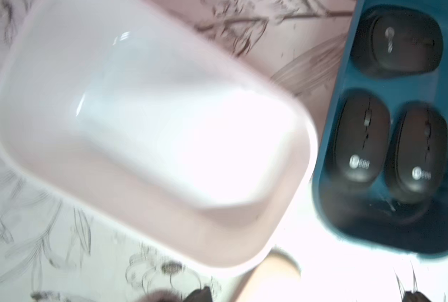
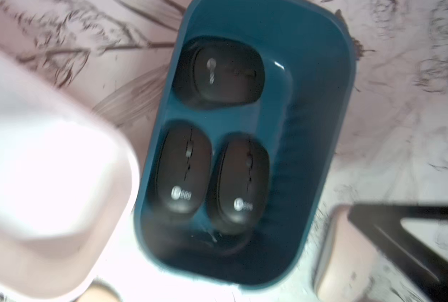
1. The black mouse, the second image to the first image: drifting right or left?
Right
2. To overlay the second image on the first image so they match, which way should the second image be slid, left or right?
Right
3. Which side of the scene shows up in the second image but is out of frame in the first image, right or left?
Right
